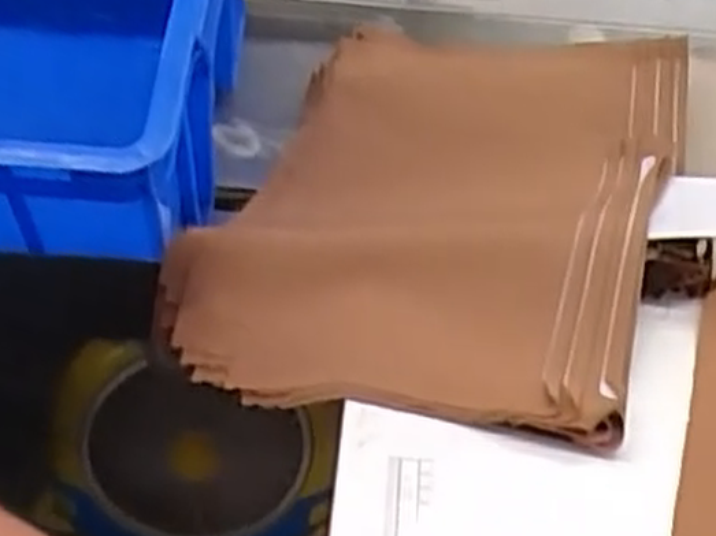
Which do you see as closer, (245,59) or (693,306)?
(693,306)

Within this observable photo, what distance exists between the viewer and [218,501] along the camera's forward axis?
89.9cm

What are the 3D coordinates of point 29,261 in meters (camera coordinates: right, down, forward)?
(-0.203, -0.004, 0.681)

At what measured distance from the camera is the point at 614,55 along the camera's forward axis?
871 mm

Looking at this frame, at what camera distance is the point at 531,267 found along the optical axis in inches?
24.57

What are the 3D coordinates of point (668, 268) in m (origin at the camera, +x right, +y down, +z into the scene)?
(0.185, 0.001, 0.626)

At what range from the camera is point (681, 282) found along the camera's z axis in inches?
24.94

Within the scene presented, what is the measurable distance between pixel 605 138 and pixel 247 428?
1.210 feet

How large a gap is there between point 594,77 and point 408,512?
1.605ft

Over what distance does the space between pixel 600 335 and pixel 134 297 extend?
300mm

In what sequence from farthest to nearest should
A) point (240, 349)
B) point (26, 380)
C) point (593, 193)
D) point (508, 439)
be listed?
1. point (26, 380)
2. point (593, 193)
3. point (240, 349)
4. point (508, 439)

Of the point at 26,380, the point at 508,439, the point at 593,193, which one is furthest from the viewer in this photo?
the point at 26,380

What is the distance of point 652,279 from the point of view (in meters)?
0.63

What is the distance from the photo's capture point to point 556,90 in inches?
34.30

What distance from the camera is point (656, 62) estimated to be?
2.801 ft

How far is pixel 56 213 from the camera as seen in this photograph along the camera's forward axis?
64.7cm

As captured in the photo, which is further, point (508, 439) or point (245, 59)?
point (245, 59)

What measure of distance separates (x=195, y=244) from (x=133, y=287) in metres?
0.06

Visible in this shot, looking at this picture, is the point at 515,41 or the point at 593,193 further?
the point at 515,41

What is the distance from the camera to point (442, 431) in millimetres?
542

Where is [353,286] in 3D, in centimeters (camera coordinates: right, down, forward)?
(-0.2, 1.0, 61.5)

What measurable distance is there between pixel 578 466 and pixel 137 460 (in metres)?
0.47

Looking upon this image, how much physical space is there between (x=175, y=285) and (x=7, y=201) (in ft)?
0.35
